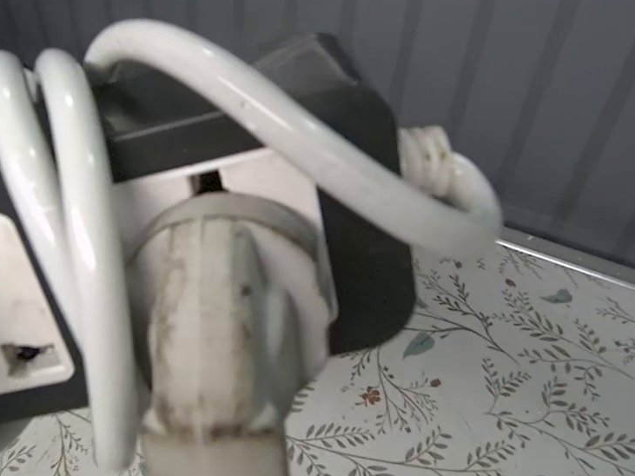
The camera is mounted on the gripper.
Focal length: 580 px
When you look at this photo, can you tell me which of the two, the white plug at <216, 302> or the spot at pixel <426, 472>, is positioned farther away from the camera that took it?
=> That would be the spot at pixel <426, 472>.
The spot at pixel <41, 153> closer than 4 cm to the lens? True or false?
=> false
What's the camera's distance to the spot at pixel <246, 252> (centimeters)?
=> It's about 8.2 cm away.
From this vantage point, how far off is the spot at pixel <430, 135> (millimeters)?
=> Around 113 mm.
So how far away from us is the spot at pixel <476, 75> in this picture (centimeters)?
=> I'd say 52.4 cm.
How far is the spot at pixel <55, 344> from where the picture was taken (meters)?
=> I'd say 0.100 m.
